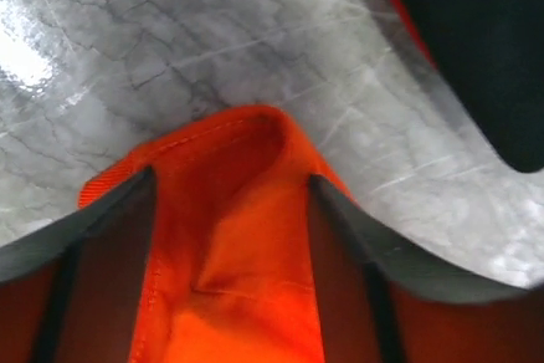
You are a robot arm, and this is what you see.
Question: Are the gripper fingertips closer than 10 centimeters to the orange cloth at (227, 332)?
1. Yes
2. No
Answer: 1. Yes

